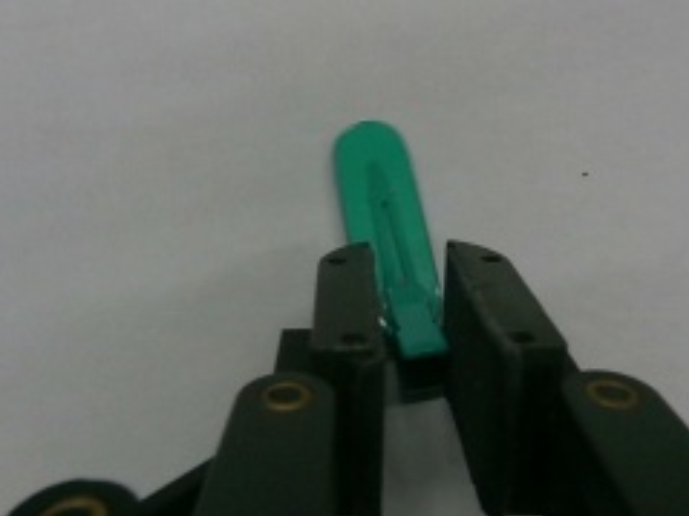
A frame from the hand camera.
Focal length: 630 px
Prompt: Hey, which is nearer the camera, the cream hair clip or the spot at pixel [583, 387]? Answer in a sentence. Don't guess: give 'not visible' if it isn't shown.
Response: not visible

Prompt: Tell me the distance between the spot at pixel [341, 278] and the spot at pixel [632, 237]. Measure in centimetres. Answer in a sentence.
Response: distance from the spot at pixel [341, 278] to the spot at pixel [632, 237] is roughly 7.0 cm

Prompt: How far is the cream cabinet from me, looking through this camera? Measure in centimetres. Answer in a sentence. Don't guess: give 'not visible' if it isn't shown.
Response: not visible

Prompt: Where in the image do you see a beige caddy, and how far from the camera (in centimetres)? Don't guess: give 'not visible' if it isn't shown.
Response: not visible

